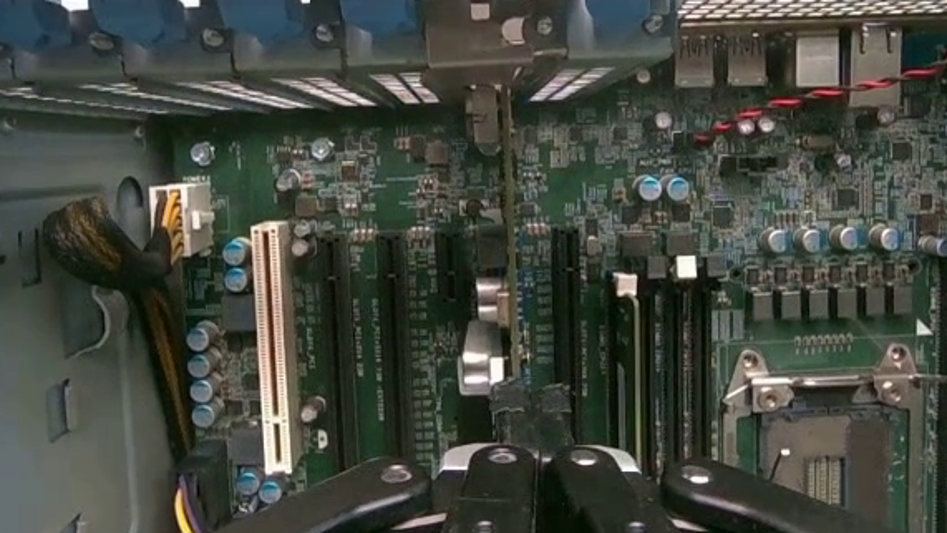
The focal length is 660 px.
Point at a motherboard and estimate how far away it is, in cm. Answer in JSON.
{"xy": [722, 294], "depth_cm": 23.5}
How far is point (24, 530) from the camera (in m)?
0.157
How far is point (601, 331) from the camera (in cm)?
23.4
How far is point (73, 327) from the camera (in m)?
0.179
